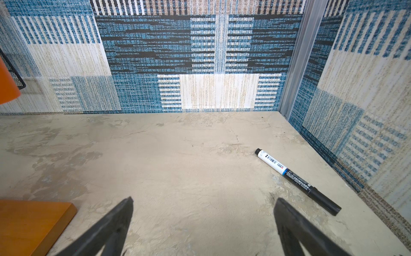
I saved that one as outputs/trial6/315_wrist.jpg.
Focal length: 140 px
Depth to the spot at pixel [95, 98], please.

The depth at the spot at pixel [95, 98] is 48.4 centimetres.

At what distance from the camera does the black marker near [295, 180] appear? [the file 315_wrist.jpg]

Seen from the camera, the black marker near [295, 180] lies at a depth of 24.5 centimetres.

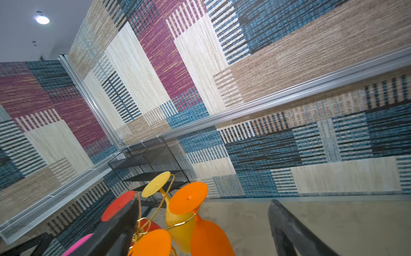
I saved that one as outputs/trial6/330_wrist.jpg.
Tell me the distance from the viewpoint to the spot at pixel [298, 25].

The spot at pixel [298, 25] is at a depth of 36.1 centimetres.

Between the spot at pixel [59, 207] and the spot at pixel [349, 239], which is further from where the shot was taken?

Comparing the spot at pixel [349, 239] with the spot at pixel [59, 207], the object at greater depth is the spot at pixel [59, 207].

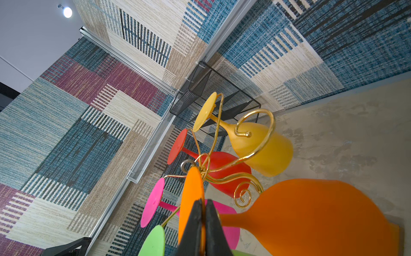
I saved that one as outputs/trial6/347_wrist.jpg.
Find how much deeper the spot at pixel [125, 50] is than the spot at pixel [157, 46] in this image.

With the spot at pixel [157, 46] set to zero depth, the spot at pixel [125, 50] sits at 12.7 centimetres.

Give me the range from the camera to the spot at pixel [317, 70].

The spot at pixel [317, 70] is at a depth of 43.4 centimetres.

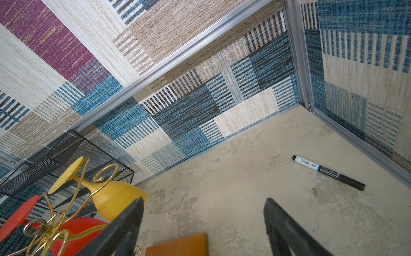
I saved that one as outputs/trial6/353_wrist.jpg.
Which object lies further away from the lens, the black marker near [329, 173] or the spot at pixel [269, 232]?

In this photo, of the black marker near [329, 173] and the spot at pixel [269, 232], the more distant one is the black marker near [329, 173].

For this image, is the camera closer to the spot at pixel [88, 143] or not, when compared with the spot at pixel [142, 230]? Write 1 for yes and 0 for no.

0

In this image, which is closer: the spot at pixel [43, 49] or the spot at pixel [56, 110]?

Depth-wise, of the spot at pixel [43, 49] and the spot at pixel [56, 110], the nearer is the spot at pixel [43, 49].

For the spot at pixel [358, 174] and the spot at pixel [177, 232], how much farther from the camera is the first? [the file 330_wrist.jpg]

Taking the spot at pixel [177, 232] as the reference, the spot at pixel [358, 174] is farther away by 11.7 centimetres.

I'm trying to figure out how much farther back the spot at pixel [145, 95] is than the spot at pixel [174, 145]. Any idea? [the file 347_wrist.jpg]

Seen from the camera, the spot at pixel [145, 95] lies further off than the spot at pixel [174, 145] by about 51.0 centimetres.

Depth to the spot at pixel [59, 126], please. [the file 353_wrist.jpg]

The camera is separated from the spot at pixel [59, 126] by 57.3 centimetres.

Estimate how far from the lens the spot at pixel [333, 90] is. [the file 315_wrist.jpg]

The spot at pixel [333, 90] is at a depth of 33.3 centimetres.

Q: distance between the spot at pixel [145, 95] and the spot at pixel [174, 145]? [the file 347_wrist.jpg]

Taking depth into account, the spot at pixel [145, 95] and the spot at pixel [174, 145] are 61.1 centimetres apart.

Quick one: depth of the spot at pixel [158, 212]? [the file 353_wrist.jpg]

The range from the camera to the spot at pixel [158, 212] is 55.6 centimetres.

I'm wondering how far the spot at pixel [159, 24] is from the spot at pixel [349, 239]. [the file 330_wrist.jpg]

The Euclidean distance from the spot at pixel [349, 239] to the spot at pixel [159, 24] measures 79.8 centimetres.

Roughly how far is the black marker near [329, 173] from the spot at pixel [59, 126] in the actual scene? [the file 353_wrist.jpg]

distance from the black marker near [329, 173] to the spot at pixel [59, 126] is roughly 91.0 centimetres

